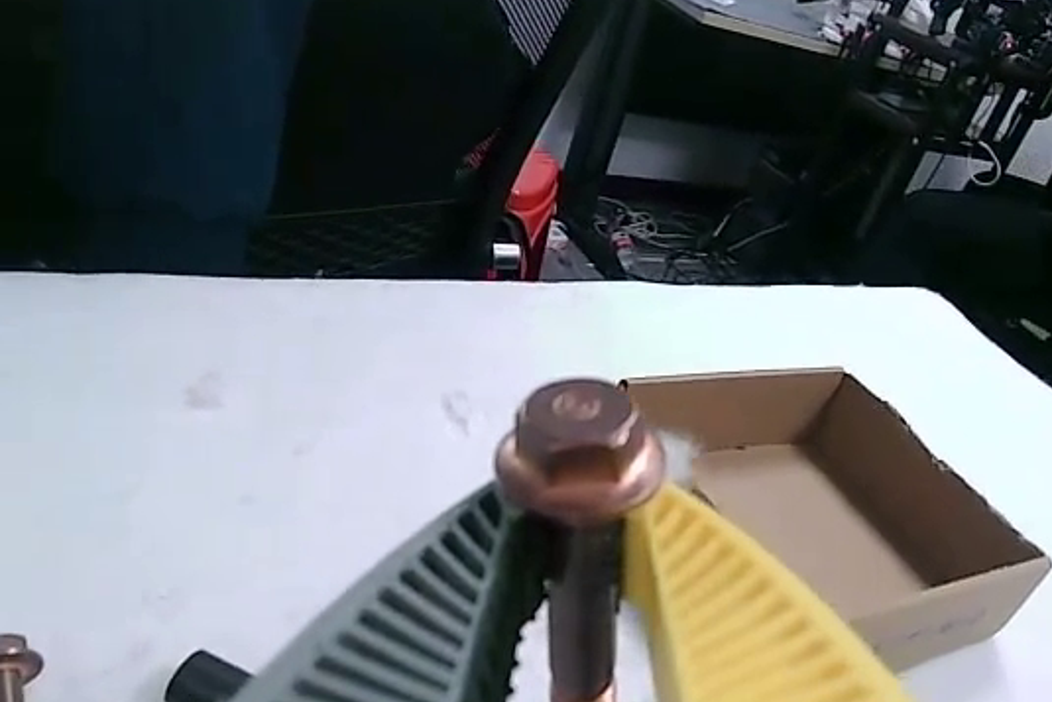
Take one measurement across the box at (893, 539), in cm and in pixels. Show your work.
Real size ≈ 16.6 cm
Endpoints: (712, 375), (995, 631)
Apparent size = √((995 − 712)² + (631 − 375)²) = 382 px
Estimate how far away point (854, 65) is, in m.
1.912
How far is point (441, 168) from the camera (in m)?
0.679
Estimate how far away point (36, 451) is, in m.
0.312
